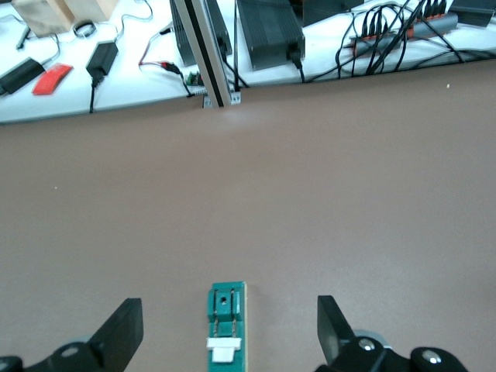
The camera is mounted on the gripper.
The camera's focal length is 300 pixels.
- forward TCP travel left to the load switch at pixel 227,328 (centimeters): 18.8
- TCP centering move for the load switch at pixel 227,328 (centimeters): 1.8 left; 12.3 down
